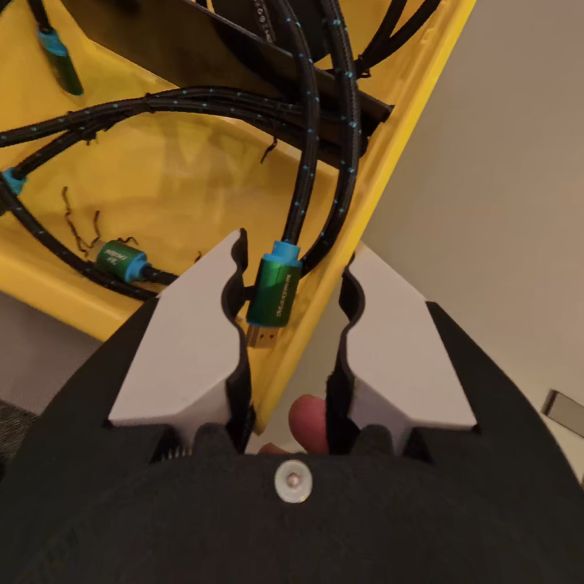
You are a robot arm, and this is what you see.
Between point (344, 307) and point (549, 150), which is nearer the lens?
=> point (344, 307)
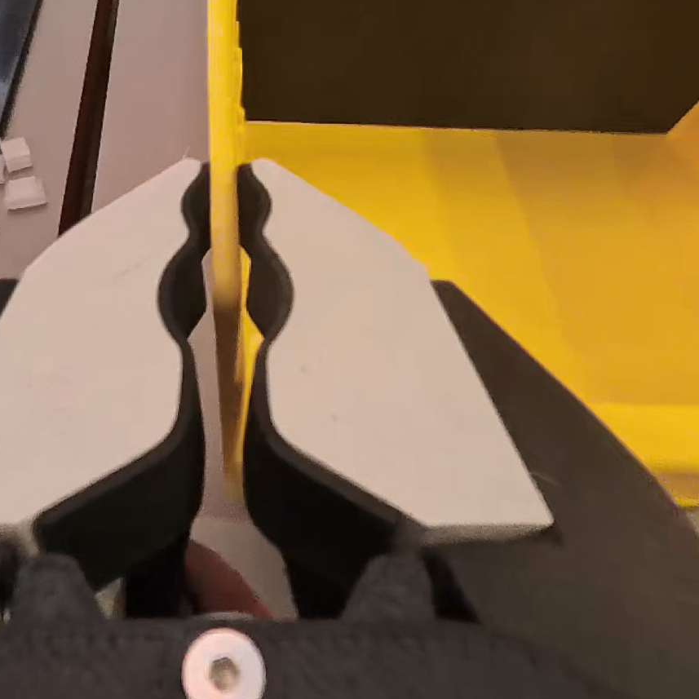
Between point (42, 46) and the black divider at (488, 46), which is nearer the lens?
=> black divider at (488, 46)
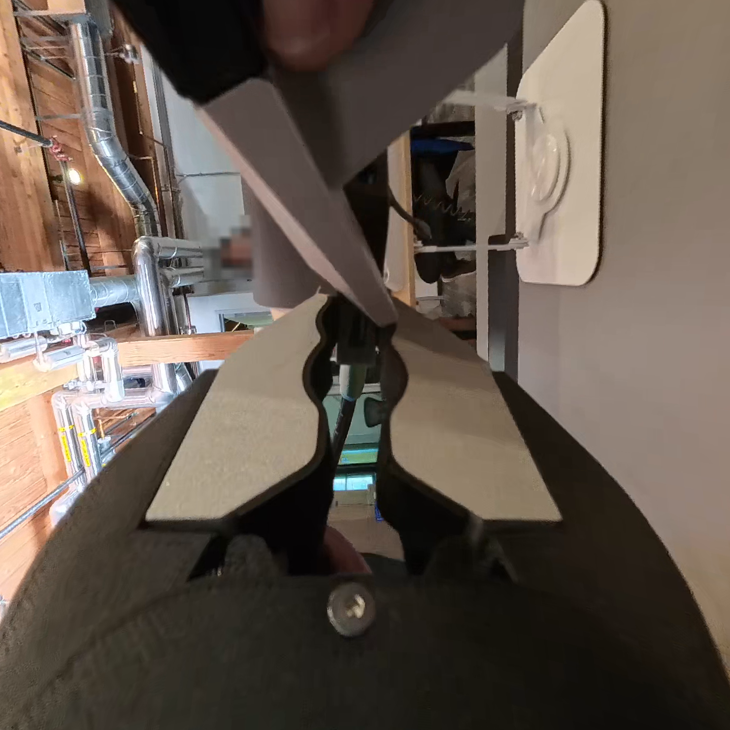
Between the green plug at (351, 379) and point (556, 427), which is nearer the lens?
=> point (556, 427)
